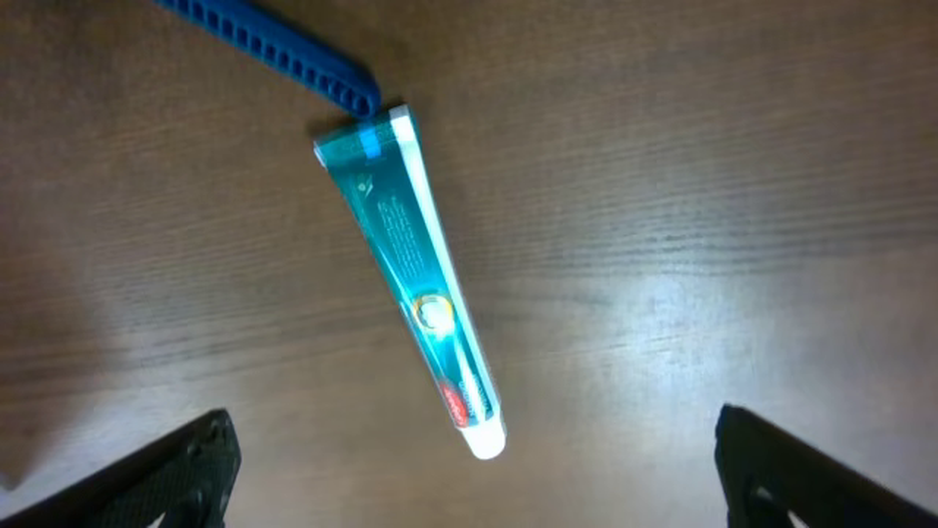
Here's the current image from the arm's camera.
<question>For alignment with the toothpaste tube seen at (370, 153), how should the TCP move sideways and vertically in the tool frame?
[A] right 3.2 cm, down 3.8 cm
[B] left 3.2 cm, up 3.8 cm
[C] right 3.2 cm, up 3.8 cm
[D] left 3.2 cm, down 3.8 cm</question>
<answer>B</answer>
<question>Advance the TCP 15 cm along its approach direction: would it remain short of the toothpaste tube seen at (370, 153)?
[A] Yes
[B] No</question>
<answer>B</answer>
